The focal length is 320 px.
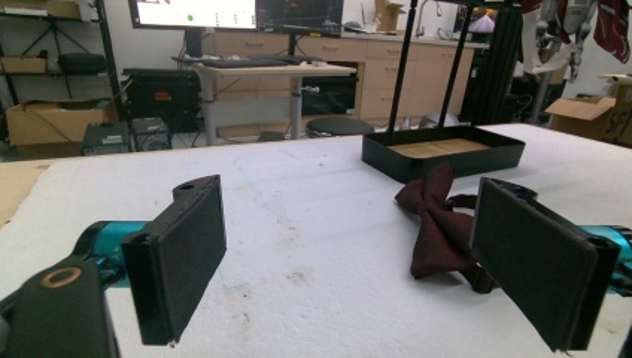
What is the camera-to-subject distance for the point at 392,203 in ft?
0.980

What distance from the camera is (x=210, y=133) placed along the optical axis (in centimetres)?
181.1

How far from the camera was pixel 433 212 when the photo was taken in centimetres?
22.8

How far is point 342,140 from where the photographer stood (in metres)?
0.474

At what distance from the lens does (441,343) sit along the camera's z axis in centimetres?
16.0

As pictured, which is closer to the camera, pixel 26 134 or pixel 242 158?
pixel 242 158

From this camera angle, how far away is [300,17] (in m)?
1.843

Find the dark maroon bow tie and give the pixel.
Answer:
[438,224]

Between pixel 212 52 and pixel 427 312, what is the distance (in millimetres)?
2528

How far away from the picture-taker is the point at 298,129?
215.1 cm

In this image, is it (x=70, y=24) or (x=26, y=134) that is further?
(x=70, y=24)

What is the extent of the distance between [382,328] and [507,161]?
0.321 meters

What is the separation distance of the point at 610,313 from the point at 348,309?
0.151 meters

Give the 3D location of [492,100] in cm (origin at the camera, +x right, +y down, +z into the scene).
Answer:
(120.9, -53.8, 220.9)

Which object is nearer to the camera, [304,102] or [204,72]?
[204,72]

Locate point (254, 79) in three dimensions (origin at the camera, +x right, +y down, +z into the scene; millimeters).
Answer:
(-480, -765, 2494)

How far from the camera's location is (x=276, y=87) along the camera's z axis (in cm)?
255.1

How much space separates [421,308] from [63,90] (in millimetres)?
3152
